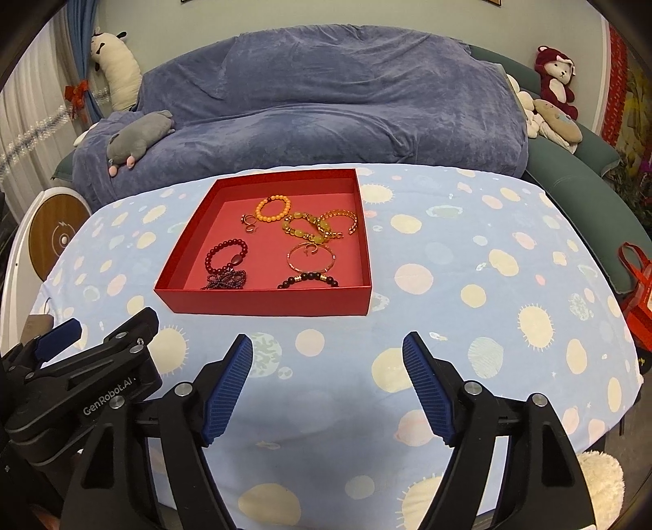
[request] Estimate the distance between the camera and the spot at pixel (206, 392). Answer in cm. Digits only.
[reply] 7.0
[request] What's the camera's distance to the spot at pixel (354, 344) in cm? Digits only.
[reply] 24.5
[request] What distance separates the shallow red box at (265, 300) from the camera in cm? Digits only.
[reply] 24.5
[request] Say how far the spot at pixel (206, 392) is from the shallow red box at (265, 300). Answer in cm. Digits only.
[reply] 17.7
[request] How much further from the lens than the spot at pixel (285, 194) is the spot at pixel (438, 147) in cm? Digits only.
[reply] 40.4
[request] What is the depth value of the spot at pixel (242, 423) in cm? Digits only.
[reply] 19.6
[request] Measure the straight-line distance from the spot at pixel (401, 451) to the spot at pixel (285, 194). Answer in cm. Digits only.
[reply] 40.5
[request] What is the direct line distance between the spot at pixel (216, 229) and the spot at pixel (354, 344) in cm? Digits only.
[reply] 28.3
